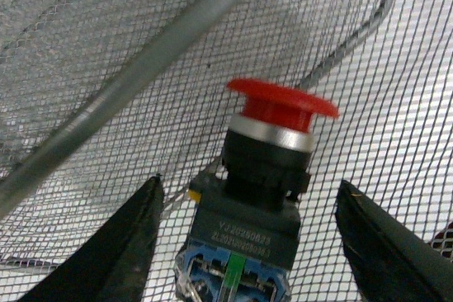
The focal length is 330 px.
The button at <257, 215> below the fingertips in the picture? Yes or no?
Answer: yes
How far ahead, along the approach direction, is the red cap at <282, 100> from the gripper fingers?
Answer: 0.3 inches
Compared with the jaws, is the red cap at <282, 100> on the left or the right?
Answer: right
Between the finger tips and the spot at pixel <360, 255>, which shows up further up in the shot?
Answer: the finger tips
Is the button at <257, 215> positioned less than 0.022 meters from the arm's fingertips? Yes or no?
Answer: yes
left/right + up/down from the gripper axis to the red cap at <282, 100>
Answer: right: 0.4 inches, up: 0.9 inches
